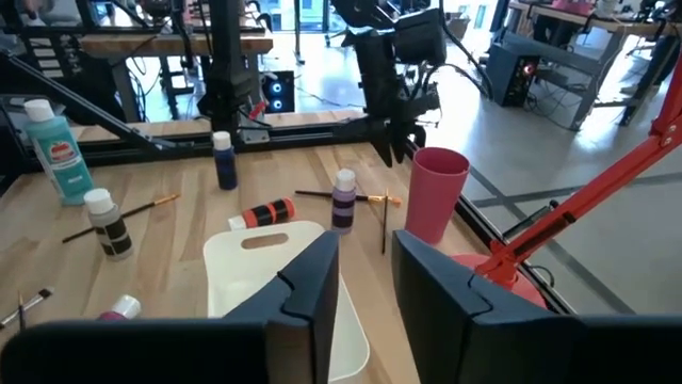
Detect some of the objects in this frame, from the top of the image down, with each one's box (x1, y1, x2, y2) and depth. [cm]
- black computer tower: [486, 44, 539, 107]; 318.0 cm
- red desk lamp: [453, 65, 682, 307]; 31.6 cm
- black computer tower: [261, 70, 295, 113]; 244.2 cm
- teal paint bottle: [25, 99, 94, 205]; 49.4 cm
- pink plastic cup: [405, 147, 470, 244]; 44.9 cm
- purple paint bottle: [331, 169, 356, 234]; 48.5 cm
- paintbrush: [295, 190, 402, 207]; 59.6 cm
- orange paint bottle: [228, 197, 295, 230]; 52.9 cm
- white plastic cutting board: [204, 221, 370, 384]; 43.0 cm
- paintbrush: [0, 287, 54, 331]; 41.1 cm

